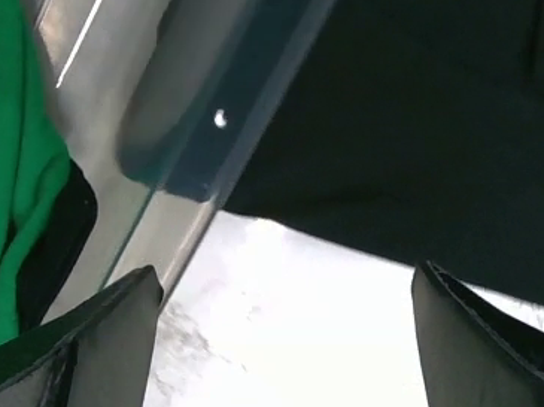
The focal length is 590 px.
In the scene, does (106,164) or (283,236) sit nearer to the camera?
(106,164)

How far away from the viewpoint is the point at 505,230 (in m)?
0.261

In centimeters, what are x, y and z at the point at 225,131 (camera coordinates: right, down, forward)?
(-1.7, -2.6, 21.2)

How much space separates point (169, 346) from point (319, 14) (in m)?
0.151

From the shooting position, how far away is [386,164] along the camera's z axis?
23.7 cm

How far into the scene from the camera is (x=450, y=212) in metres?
0.251

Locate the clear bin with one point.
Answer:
[252, 14]

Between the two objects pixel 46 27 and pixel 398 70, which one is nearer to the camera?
pixel 46 27

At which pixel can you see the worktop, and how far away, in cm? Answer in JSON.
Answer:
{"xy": [297, 386], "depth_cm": 27.6}

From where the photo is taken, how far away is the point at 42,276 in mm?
212

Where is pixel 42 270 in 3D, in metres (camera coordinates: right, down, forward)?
(-0.082, 0.024, 0.211)

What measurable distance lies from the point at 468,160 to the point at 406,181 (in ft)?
0.094

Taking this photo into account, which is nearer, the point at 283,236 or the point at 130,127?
the point at 130,127

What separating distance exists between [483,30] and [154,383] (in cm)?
20.3

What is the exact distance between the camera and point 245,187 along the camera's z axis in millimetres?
230

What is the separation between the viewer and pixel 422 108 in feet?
0.757

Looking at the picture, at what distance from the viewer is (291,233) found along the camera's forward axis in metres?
0.247

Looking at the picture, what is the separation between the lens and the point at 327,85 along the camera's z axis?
8.70 inches

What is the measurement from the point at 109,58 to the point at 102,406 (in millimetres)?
139
